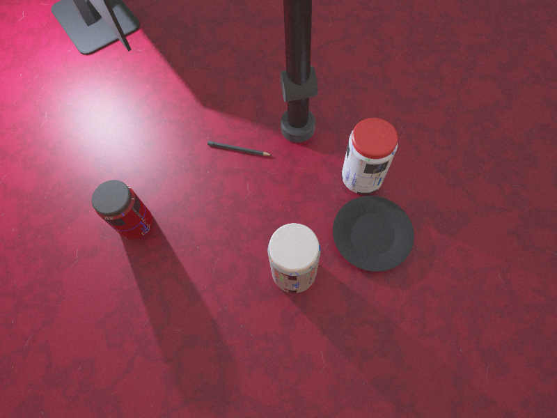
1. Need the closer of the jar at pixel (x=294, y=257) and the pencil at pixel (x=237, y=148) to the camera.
The jar.
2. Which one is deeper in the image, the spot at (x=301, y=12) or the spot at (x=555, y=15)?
The spot at (x=555, y=15).
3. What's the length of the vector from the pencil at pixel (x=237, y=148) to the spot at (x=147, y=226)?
9.9 in.
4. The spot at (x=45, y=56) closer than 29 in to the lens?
No.
